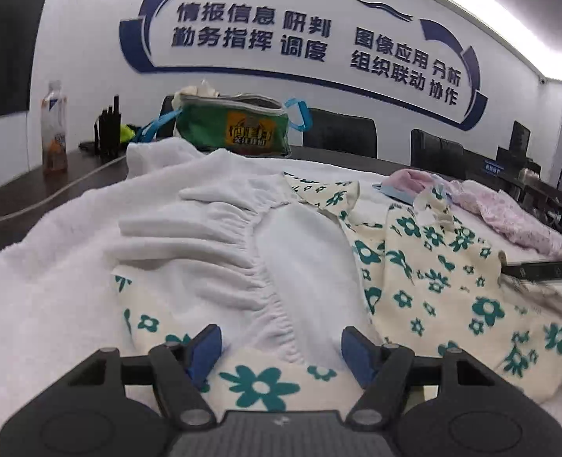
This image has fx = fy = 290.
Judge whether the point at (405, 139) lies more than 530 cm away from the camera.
no

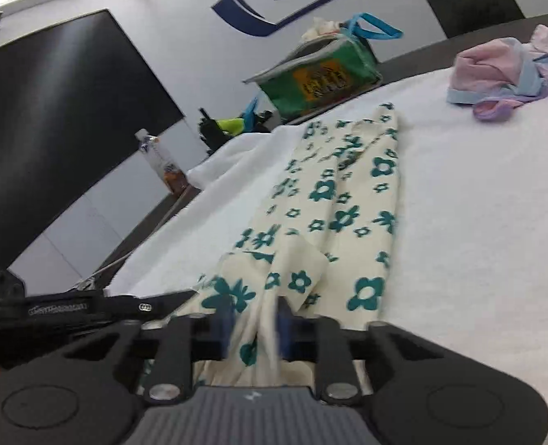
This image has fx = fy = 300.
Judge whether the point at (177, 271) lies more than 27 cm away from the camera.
yes

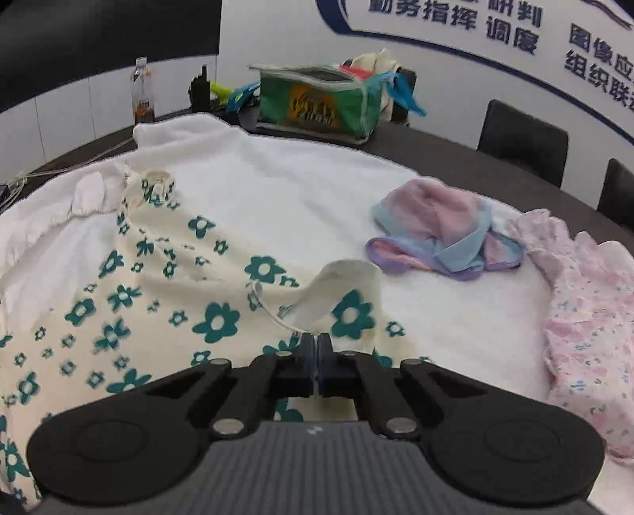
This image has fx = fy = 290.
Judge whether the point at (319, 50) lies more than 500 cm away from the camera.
no

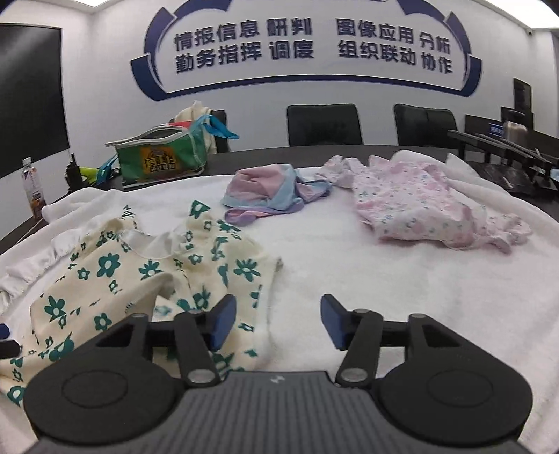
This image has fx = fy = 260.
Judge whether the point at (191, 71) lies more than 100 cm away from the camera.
yes

